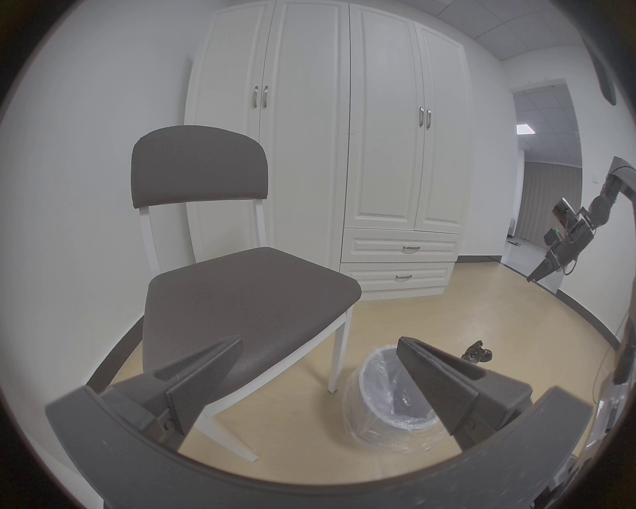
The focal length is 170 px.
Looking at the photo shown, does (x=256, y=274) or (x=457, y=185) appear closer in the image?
(x=256, y=274)

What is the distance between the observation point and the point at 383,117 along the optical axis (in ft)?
2.089

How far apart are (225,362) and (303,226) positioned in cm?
76.3

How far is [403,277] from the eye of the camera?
0.962 m

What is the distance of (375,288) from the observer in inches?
38.51

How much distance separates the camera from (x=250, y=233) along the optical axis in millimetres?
801

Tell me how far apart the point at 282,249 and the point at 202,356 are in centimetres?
79.7

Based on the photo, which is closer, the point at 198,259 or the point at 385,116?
the point at 385,116

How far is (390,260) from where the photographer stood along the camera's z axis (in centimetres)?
90.4

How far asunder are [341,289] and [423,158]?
2.763ft

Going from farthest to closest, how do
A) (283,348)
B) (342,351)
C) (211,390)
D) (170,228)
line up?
(170,228)
(342,351)
(283,348)
(211,390)

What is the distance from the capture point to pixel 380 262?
91.0cm

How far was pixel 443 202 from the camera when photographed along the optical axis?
80.4cm

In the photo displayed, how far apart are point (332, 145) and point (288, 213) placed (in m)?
0.367

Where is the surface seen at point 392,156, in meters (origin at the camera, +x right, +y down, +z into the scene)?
(0.359, -0.475, 0.711)

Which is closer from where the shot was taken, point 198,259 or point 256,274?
point 256,274

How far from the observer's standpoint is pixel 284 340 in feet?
0.672

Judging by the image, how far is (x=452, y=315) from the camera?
0.840 meters

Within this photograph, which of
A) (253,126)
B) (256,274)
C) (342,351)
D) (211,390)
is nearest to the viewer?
(211,390)

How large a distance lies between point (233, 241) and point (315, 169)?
1.726ft

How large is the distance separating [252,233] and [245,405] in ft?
2.335

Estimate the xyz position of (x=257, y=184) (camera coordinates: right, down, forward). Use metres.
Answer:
(-0.184, -0.220, 0.492)

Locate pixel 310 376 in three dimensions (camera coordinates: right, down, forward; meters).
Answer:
(-0.023, 0.439, 0.552)
